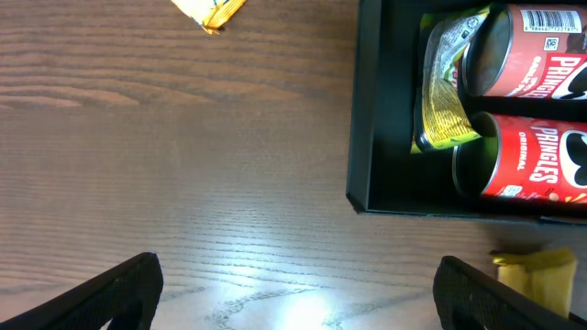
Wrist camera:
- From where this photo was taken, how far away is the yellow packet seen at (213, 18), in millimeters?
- About 265 mm.
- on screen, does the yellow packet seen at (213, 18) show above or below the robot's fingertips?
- Above.
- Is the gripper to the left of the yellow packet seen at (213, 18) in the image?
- No.
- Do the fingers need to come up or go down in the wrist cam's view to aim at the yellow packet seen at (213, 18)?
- Up.
